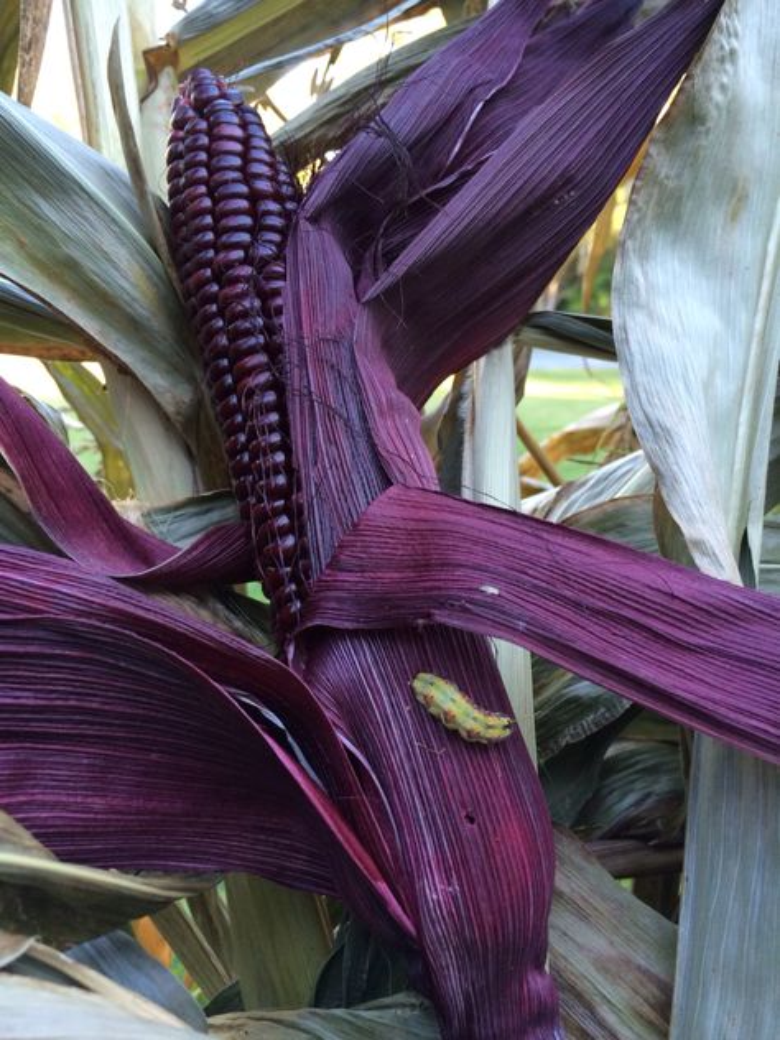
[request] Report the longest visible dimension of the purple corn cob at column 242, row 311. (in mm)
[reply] 188 mm.
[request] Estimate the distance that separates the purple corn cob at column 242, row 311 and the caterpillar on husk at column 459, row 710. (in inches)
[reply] 6 in.
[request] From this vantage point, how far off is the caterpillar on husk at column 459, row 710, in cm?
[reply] 45 cm.
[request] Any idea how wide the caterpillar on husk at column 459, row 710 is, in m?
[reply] 0.01 m.
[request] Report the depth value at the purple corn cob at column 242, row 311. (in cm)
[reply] 53 cm.
